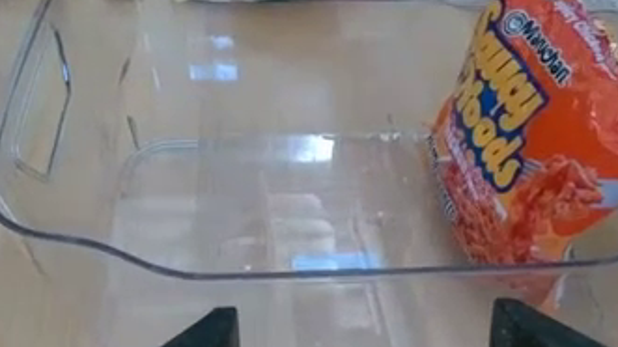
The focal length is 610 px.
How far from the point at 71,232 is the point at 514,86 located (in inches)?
8.49

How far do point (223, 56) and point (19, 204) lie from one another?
162 mm

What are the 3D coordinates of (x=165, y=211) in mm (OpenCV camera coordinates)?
(-73, 20, 305)

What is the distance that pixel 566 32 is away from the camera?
0.826 ft

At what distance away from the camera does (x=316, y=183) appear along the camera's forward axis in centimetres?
32.6

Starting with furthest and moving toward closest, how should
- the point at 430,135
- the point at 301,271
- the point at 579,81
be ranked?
1. the point at 430,135
2. the point at 301,271
3. the point at 579,81

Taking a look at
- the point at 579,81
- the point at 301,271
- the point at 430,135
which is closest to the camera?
the point at 579,81

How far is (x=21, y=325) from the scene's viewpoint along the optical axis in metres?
0.248

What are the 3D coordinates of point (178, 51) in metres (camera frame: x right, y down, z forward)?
(-0.086, -0.079, 0.406)

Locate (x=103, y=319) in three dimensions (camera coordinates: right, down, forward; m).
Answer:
(-0.086, 0.061, 0.248)

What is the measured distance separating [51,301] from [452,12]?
345 millimetres

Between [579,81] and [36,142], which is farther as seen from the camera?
[36,142]

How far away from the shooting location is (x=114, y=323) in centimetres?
24.6

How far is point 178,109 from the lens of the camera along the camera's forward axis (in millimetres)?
365

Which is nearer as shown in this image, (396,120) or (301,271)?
(301,271)

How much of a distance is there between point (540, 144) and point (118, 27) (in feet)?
0.971

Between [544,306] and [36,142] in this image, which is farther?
[36,142]

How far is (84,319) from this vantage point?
0.814ft

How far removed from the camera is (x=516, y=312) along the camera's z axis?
0.322 feet

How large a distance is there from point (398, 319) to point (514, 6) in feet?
0.485

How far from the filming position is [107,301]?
0.256 meters

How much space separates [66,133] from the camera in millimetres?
344

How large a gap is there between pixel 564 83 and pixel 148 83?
0.799ft
